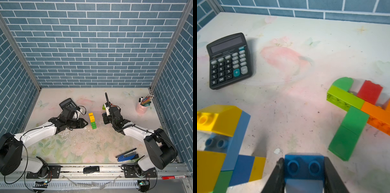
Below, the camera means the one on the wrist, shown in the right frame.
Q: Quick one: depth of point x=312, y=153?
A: around 17.8 cm
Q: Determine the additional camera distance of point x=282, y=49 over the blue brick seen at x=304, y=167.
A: around 26.8 cm
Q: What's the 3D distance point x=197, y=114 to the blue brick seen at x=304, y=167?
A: around 12.1 cm
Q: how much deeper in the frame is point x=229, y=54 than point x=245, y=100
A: around 6.4 cm
